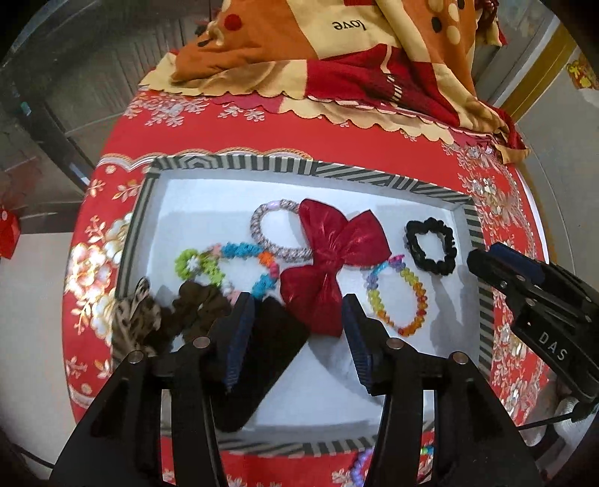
Prompt: Which of the orange-and-red blanket at (337, 49) and the spot at pixel (341, 360) is at the greater distance from the camera?
Response: The orange-and-red blanket at (337, 49)

Prompt: depth of the spot at pixel (187, 129)
Answer in mm. A rough figure will do.
Response: 226 mm

Prompt: Judging from the image, how far is the spot at pixel (477, 256) from the orange-and-red blanket at (337, 49) (mm)? A rough figure will do.
Response: 336 mm

Prompt: distance camera the spot at pixel (254, 435)
Answer in mm. A rough figure will do.
Response: 135 mm

Prompt: Under 80 mm from the camera, the spot at pixel (461, 318)?
Response: No

Prompt: Which has the lower depth value, the spot at pixel (203, 95) or the spot at pixel (477, 256)?
Response: The spot at pixel (477, 256)

Prompt: Depth estimate for the spot at pixel (230, 190), please. Answer in mm. A rough figure will do.
Response: 201 mm

